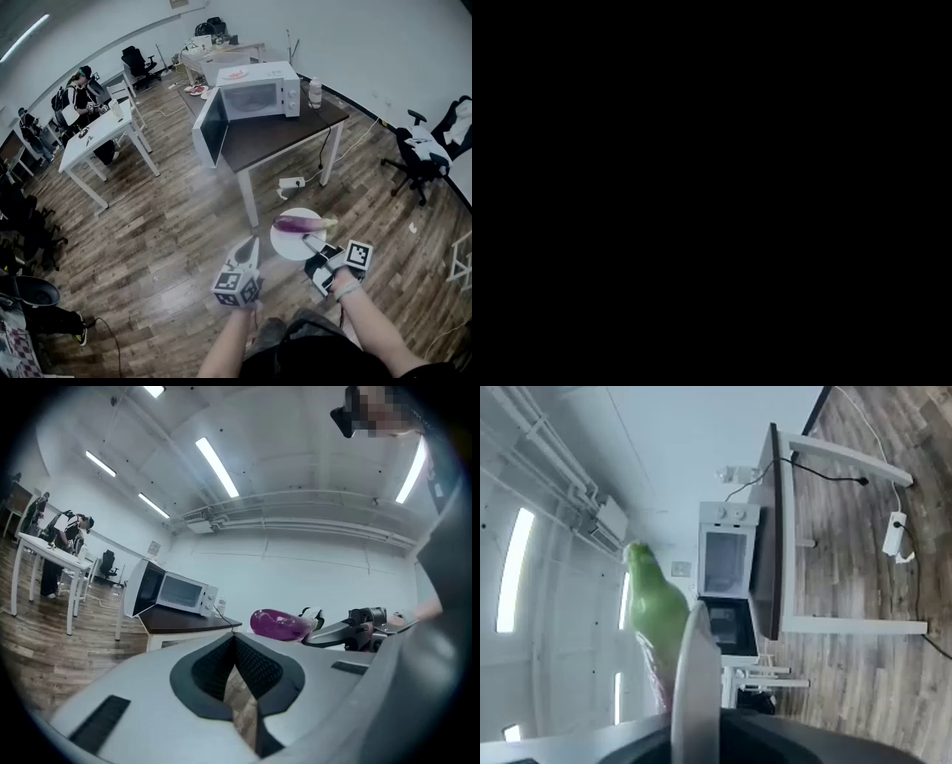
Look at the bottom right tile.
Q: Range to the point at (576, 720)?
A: 265 centimetres
